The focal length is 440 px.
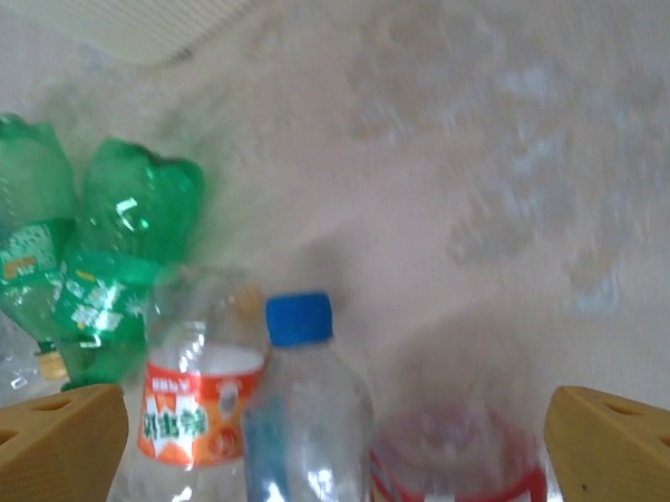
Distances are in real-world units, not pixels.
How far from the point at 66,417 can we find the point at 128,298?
156 mm

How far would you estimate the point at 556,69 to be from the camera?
19.8 cm

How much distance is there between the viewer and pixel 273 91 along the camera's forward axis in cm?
25.1

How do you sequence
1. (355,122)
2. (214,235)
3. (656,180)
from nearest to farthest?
(656,180) < (355,122) < (214,235)

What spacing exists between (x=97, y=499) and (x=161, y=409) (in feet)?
0.39

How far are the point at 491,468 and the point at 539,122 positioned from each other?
14.7 cm

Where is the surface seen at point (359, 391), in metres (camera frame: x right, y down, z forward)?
(0.011, 0.062, 0.195)

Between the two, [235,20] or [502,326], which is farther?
[235,20]

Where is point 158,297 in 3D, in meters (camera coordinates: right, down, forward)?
(-0.090, 0.024, 0.222)

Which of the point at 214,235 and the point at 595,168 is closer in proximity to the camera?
the point at 595,168

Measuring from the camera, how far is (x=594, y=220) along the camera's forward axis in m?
0.19

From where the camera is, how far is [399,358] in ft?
0.71

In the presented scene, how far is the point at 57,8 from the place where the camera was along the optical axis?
0.689ft

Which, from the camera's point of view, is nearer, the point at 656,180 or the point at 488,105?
the point at 656,180

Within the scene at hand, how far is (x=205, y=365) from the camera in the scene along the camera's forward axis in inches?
7.74

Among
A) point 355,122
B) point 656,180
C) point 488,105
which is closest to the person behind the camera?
point 656,180

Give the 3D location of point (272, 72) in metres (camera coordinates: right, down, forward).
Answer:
(-0.036, -0.103, 0.252)

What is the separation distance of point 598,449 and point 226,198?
22.3cm

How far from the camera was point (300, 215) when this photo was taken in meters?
0.24

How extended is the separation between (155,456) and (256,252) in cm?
11.3

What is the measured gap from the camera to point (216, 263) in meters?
0.26

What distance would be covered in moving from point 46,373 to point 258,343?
0.15m

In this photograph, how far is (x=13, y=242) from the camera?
0.25 metres
